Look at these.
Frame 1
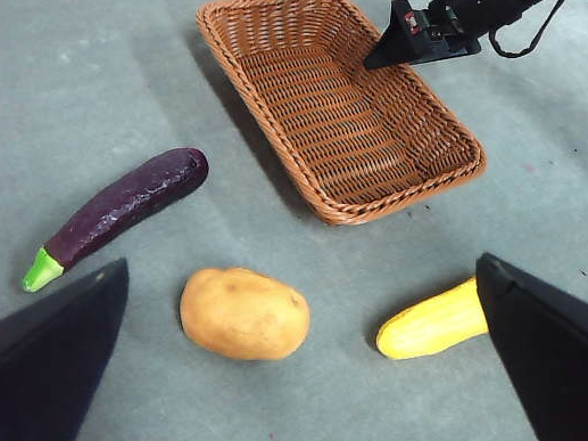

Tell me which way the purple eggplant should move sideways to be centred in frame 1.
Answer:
Right.
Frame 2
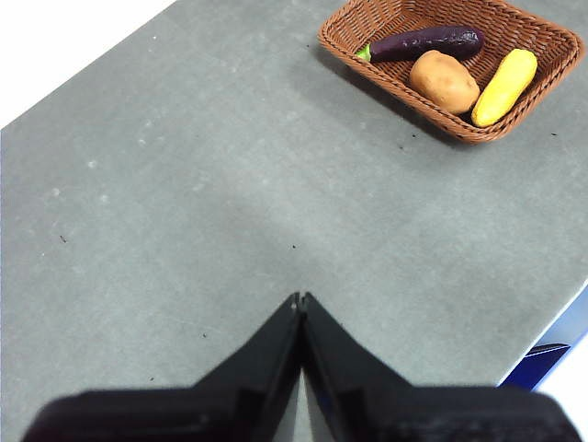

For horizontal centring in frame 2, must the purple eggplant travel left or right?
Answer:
Left.
